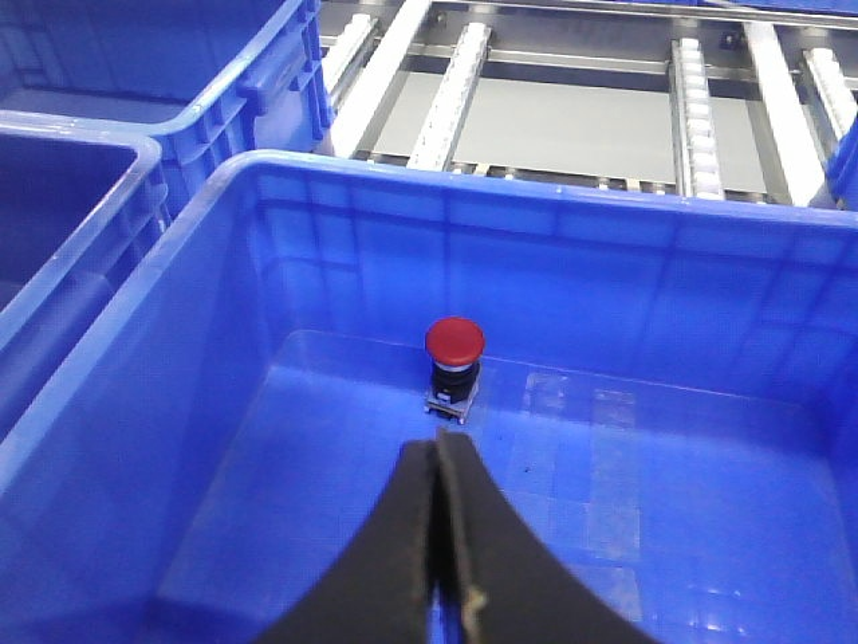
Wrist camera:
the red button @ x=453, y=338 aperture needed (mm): 38
